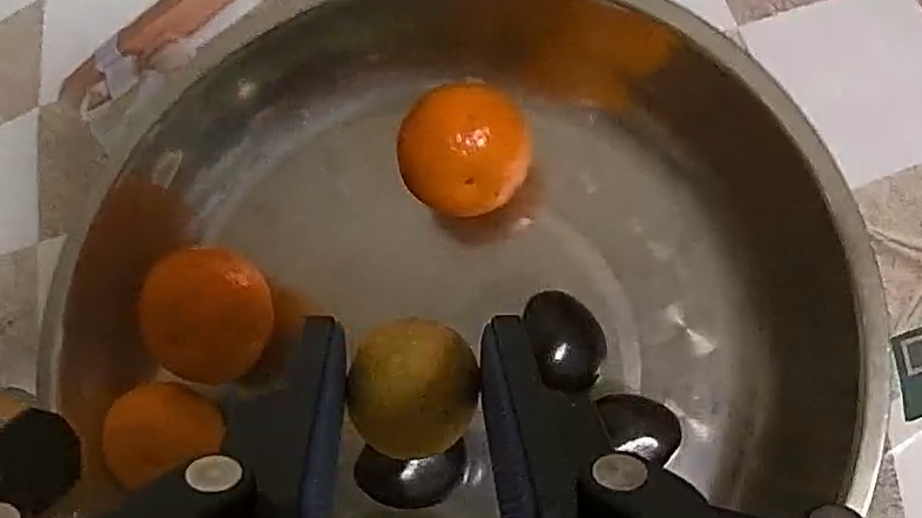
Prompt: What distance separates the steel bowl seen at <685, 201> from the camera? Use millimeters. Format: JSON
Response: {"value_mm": 191}

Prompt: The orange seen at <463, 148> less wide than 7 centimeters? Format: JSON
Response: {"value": true}

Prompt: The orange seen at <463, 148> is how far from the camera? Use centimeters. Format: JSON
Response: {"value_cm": 18.7}

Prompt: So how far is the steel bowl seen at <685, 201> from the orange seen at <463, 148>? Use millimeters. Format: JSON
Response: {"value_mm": 65}

